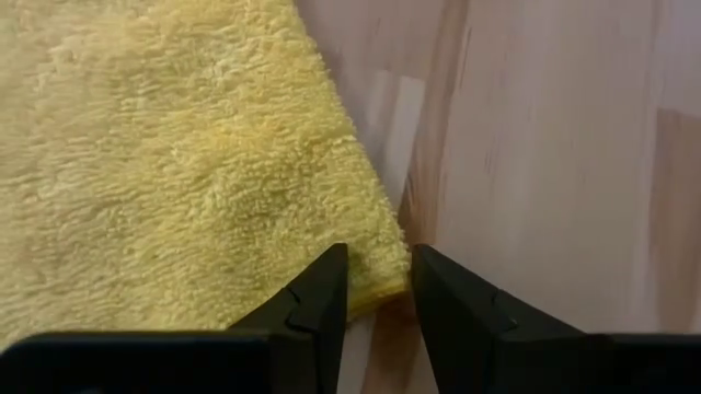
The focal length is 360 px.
distance, fingertips to the yellow towel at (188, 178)	3 inches.
